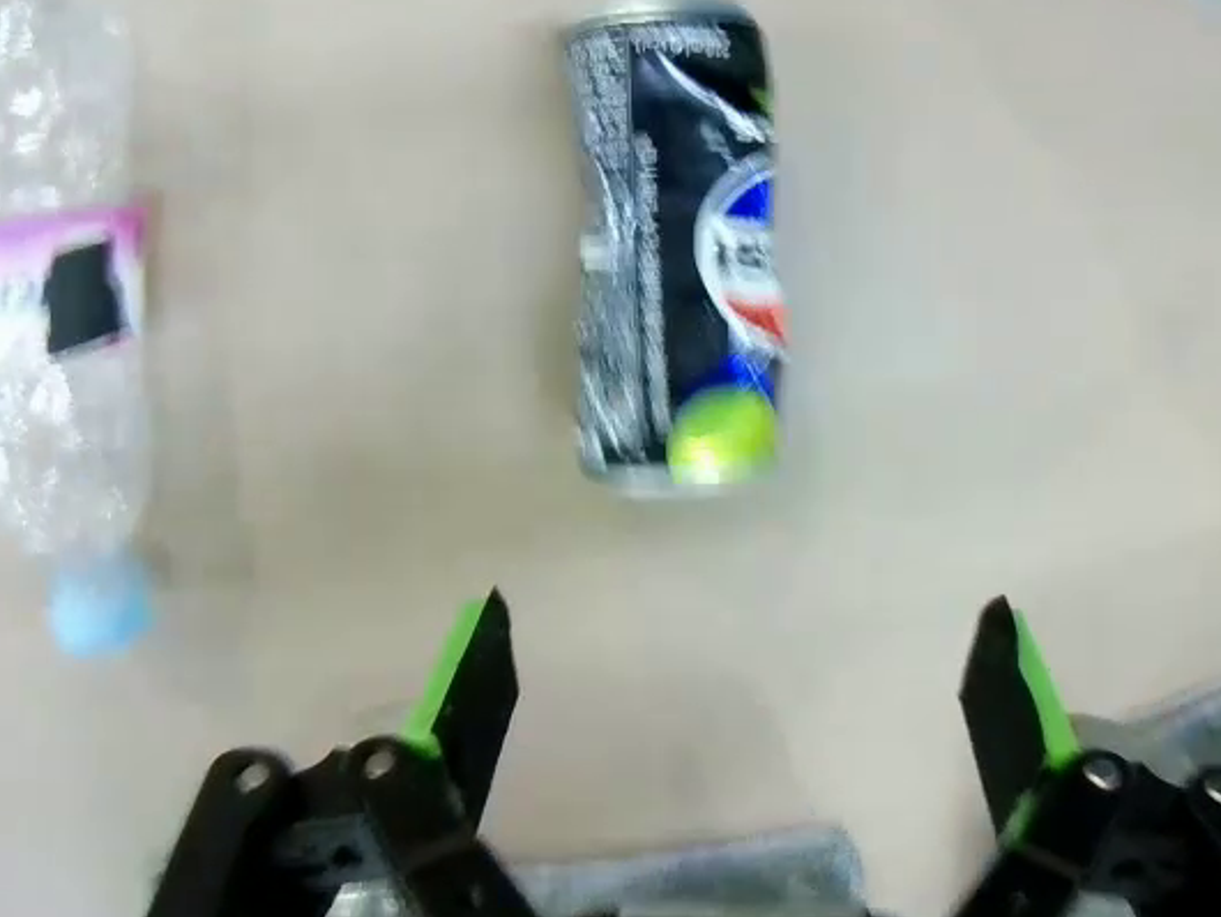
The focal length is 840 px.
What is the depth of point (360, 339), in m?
0.219
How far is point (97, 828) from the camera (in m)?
0.225
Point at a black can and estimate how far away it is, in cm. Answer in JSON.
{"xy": [669, 70], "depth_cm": 17.6}
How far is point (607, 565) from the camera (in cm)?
24.4
